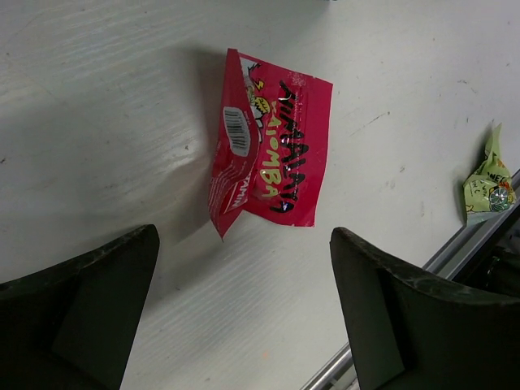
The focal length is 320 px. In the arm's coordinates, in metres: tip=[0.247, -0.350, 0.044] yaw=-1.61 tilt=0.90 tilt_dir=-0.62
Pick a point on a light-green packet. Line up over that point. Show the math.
Light-green packet: at (490, 195)
Where the gripper would land: (217, 222)
Error right in the picture: about 0.261 m
Error up in the picture: about -0.005 m (measured in the arm's xy plane; from this camera angle, the point appears above the landing spot)
Picture right, in the arm's axes = (cos(yaw), sin(yaw)) = (cos(-1.61), sin(-1.61)) = (-0.039, -0.999)
Picture up, in the arm's axes = (-sin(yaw), cos(yaw)) = (0.999, -0.039)
Move = error right * picture right + error up * picture up = 0.261 * (-0.039, -0.999) + (-0.005) * (0.999, -0.039) = (-0.015, -0.261) m
Goal = tip + move = (0.247, -0.350) + (-0.015, -0.261) = (0.232, -0.611) m
Length of the move = sqrt((-0.015)^2 + (-0.261)^2) = 0.261 m
Lined up to begin with (within 0.02 m)? 0.261 >= 0.02, so no
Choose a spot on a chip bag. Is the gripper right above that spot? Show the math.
Chip bag: at (268, 172)
Where the gripper would land: (217, 222)
Error right in the picture: about 0.024 m
Error up in the picture: about 0.026 m
Picture right, in the arm's axes = (cos(yaw), sin(yaw)) = (cos(-1.61), sin(-1.61)) = (-0.039, -0.999)
Picture up, in the arm's axes = (-sin(yaw), cos(yaw)) = (0.999, -0.039)
Move = error right * picture right + error up * picture up = 0.024 * (-0.039, -0.999) + 0.026 * (0.999, -0.039) = (0.025, -0.025) m
Goal = tip + move = (0.247, -0.350) + (0.025, -0.025) = (0.272, -0.375) m
Length of the move = sqrt(0.025^2 + (-0.025)^2) = 0.035 m
Lined up (within 0.02 m)? 0.035 >= 0.02, so no
